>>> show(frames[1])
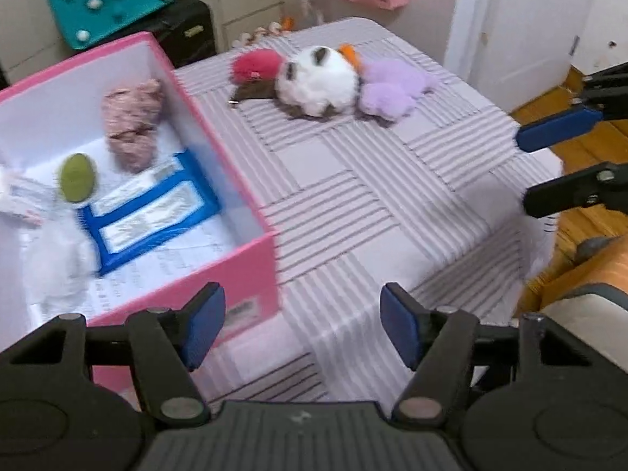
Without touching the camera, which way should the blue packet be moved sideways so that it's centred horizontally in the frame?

right

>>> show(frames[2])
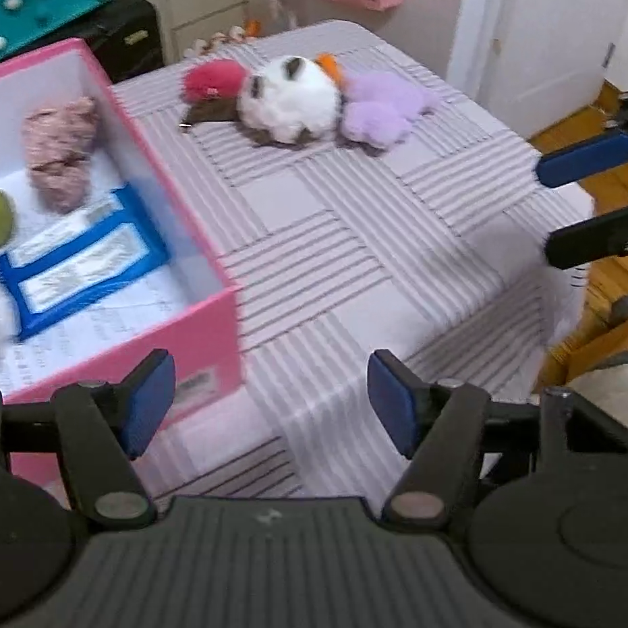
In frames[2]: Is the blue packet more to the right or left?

left

